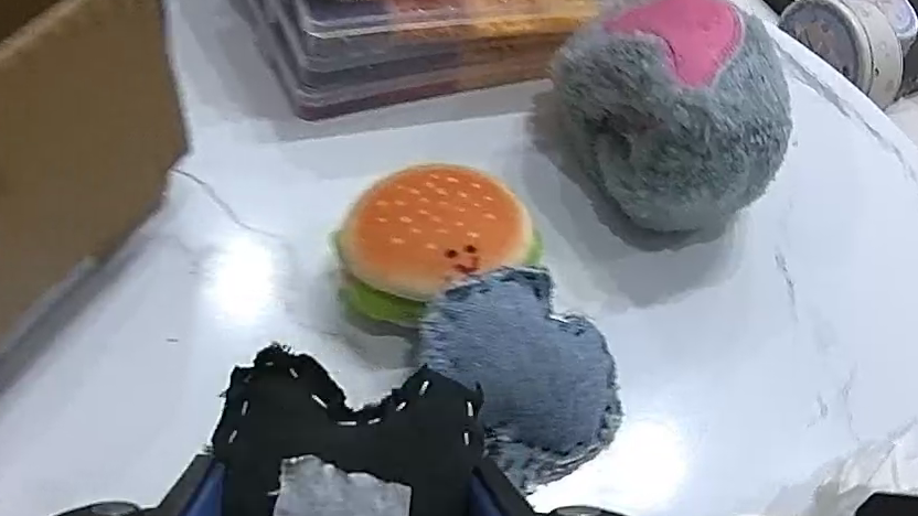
Query: Which side of the grey fluffy toy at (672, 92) is the burger plush not on, left or right?
Result: right
Query: If the burger plush is towed to the right on screen, is it being pulled toward the grey fluffy toy?
Result: yes
Query: Viewed upside down, would the grey fluffy toy look higher in the photo than the burger plush?
Result: no
